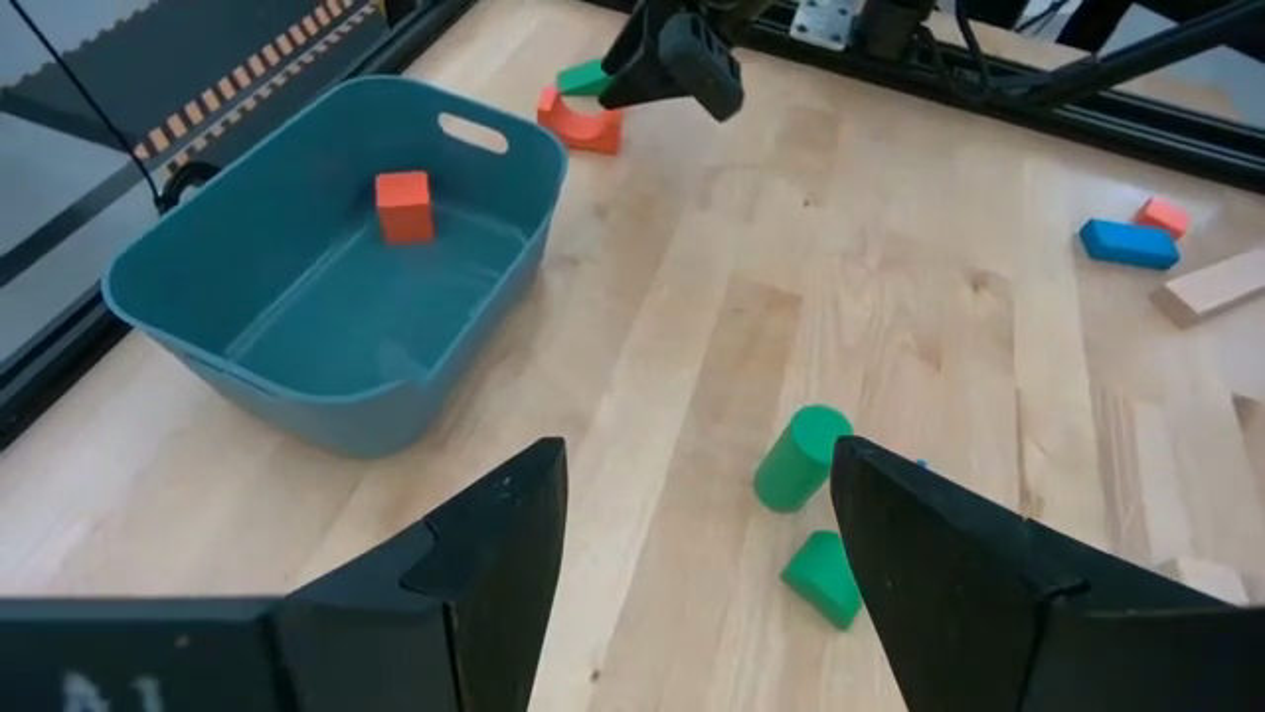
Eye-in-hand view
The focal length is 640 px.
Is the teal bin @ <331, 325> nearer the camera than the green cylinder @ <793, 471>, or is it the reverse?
Of the teal bin @ <331, 325> and the green cylinder @ <793, 471>, the camera is closer to the green cylinder.
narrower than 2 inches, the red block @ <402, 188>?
yep
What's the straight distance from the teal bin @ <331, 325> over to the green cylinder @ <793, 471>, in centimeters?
The distance of the teal bin @ <331, 325> from the green cylinder @ <793, 471> is about 26.1 centimeters.
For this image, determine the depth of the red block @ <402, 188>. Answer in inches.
Relative to the camera, the red block @ <402, 188> sits at a depth of 15.0 inches.
